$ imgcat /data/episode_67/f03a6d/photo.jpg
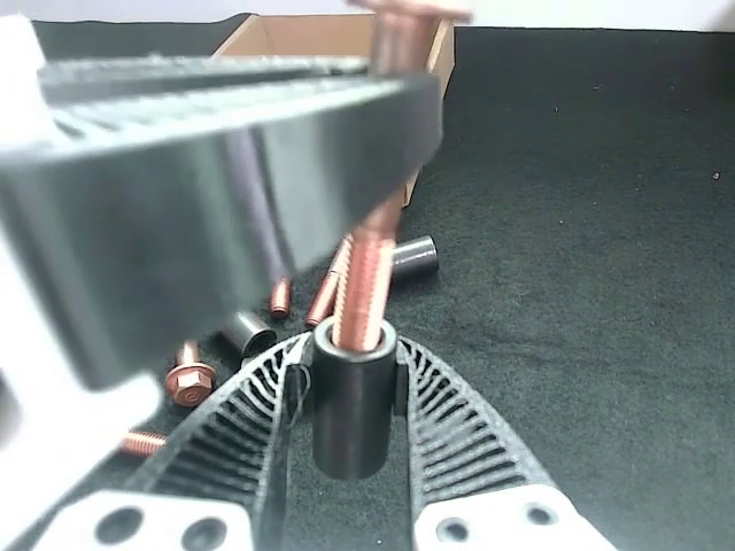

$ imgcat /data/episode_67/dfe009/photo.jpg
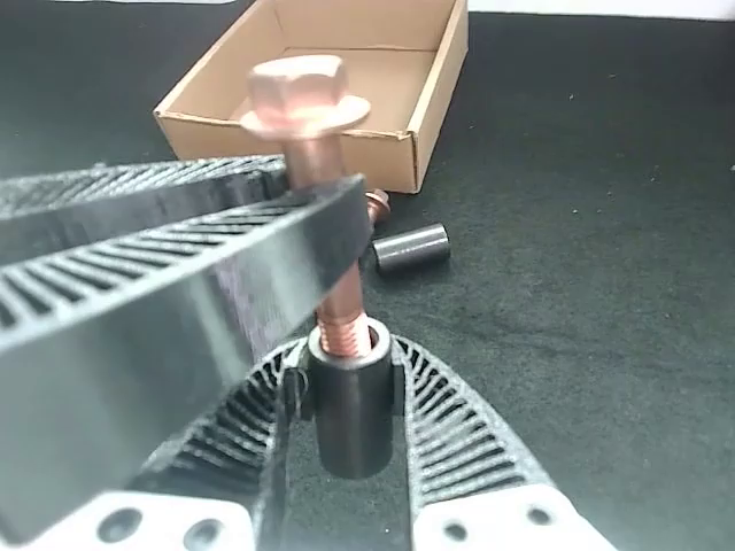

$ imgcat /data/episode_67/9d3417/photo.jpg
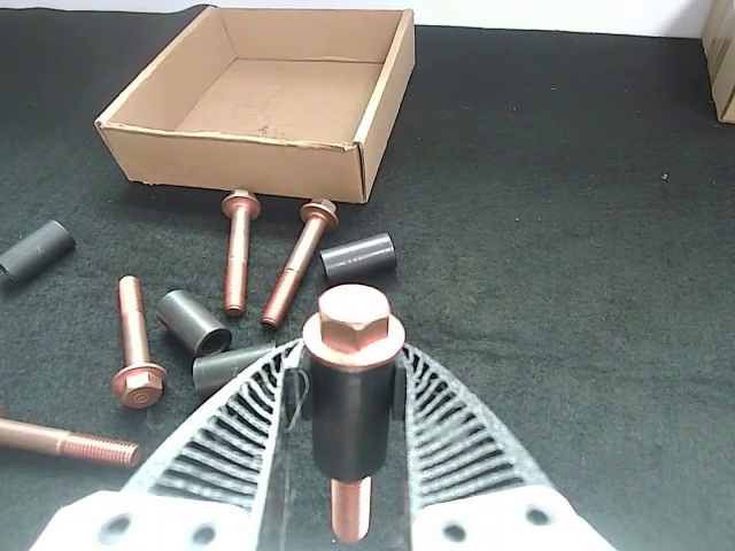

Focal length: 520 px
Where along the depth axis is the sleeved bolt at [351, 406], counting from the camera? Approximately 4.6 inches.
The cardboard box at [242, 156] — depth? 11.2 inches or so.
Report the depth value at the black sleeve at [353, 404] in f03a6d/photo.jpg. Approximately 4.5 inches.
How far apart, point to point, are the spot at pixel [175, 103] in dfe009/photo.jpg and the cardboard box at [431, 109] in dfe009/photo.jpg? ~6.1 inches
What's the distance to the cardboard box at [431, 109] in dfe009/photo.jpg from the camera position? Around 11.8 inches.
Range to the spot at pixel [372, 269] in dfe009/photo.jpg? 10.6 inches from the camera.
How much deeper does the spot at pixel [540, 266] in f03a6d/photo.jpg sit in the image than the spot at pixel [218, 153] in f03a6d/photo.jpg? It's 8.5 inches deeper.
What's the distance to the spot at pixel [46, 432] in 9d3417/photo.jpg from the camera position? I'd say 8.5 inches.
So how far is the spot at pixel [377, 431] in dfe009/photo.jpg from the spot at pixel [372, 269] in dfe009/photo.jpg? My estimate is 5.9 inches.
